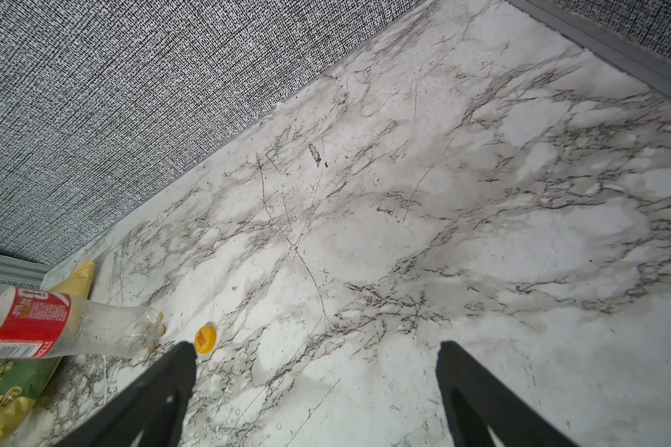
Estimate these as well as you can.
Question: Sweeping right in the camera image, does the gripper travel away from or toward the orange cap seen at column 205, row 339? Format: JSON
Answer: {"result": "away from"}

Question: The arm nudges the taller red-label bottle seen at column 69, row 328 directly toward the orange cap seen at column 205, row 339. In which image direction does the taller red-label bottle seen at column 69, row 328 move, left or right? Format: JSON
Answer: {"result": "right"}

